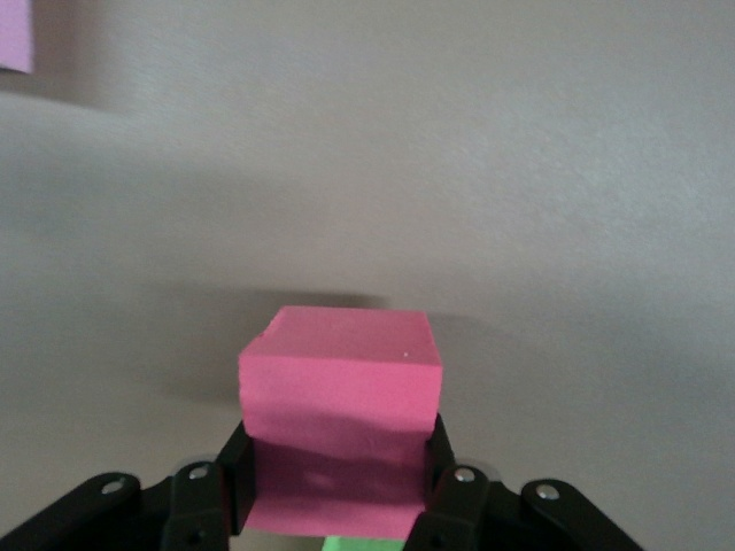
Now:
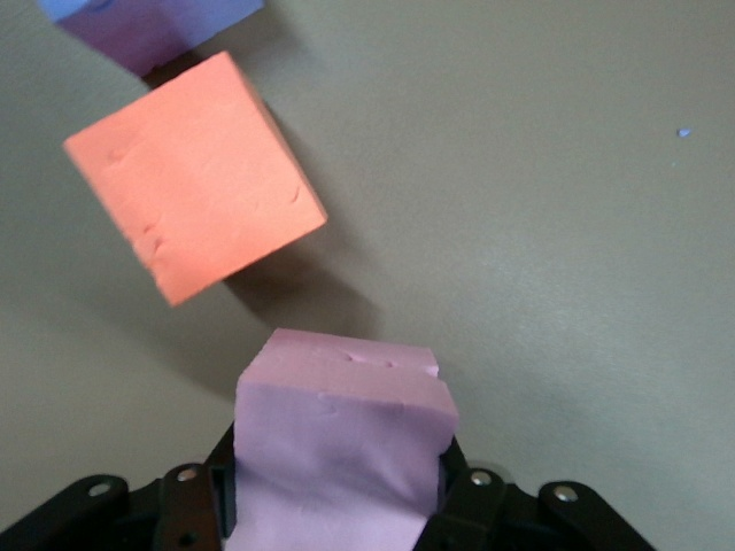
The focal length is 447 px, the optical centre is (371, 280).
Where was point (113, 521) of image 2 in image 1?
on the gripper
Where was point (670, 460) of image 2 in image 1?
out of view
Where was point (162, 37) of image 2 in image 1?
out of view
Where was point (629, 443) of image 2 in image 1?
out of view
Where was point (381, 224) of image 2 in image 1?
out of view
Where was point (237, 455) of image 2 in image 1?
on the gripper
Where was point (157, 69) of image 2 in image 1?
out of view
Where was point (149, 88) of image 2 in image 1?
out of view
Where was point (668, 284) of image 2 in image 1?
out of view
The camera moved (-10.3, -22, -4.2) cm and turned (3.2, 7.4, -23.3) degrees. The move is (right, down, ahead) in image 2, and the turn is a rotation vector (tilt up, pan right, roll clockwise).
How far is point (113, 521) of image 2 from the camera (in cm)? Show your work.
Match in image 1: it moves with the camera, so can't triangulate
Estimated depth ≈ 10.2 cm
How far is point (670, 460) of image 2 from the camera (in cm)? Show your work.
Match in image 1: out of view, so can't triangulate
Estimated depth ≈ 24.3 cm
